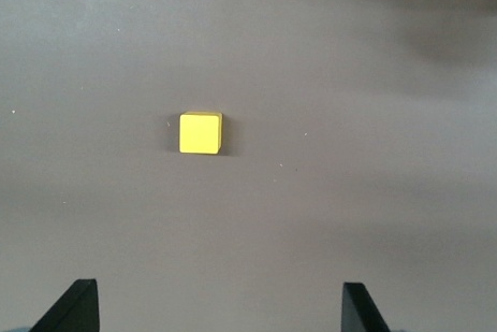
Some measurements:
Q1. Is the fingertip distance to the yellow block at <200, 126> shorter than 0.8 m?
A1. yes

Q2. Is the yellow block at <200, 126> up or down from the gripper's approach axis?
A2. up

